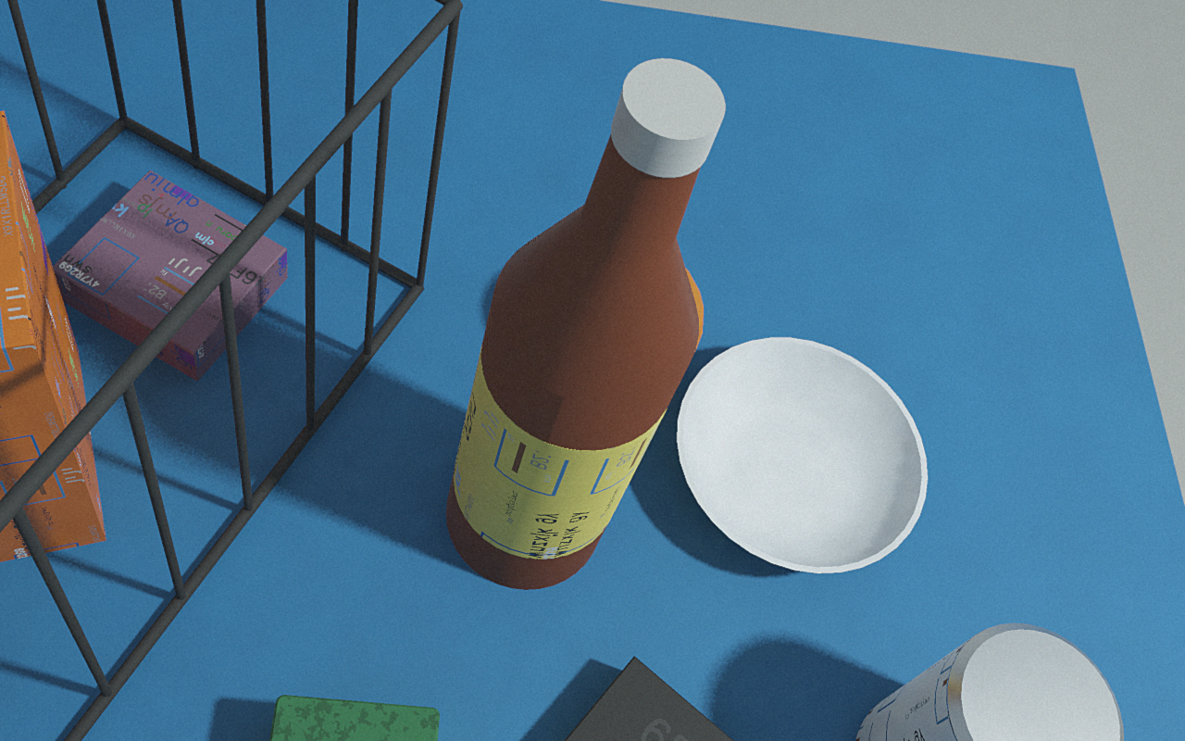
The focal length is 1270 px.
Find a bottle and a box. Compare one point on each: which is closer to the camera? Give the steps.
Bottle: pixel (585, 345), depth ≈ 42.7 cm
Box: pixel (162, 267), depth ≈ 61.7 cm
Compare the depths: 42.7 < 61.7
Answer: bottle
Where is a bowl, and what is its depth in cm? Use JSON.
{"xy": [802, 455], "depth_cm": 66.0}
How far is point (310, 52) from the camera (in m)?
0.74
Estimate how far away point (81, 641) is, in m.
0.47
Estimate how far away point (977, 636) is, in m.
0.51
